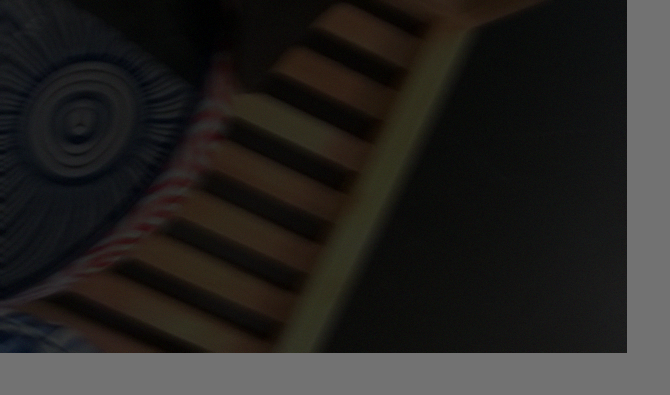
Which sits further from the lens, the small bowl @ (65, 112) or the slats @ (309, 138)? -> the slats
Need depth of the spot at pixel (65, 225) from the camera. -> roughly 4.3 inches
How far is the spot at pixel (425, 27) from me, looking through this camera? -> roughly 7.3 inches
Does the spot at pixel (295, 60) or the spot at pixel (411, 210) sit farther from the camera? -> the spot at pixel (411, 210)
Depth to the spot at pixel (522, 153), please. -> roughly 8.3 inches
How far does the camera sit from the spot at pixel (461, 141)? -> roughly 8.1 inches
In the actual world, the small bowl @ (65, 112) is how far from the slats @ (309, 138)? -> roughly 3.8 inches
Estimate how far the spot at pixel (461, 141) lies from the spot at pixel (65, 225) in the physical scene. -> roughly 6.5 inches
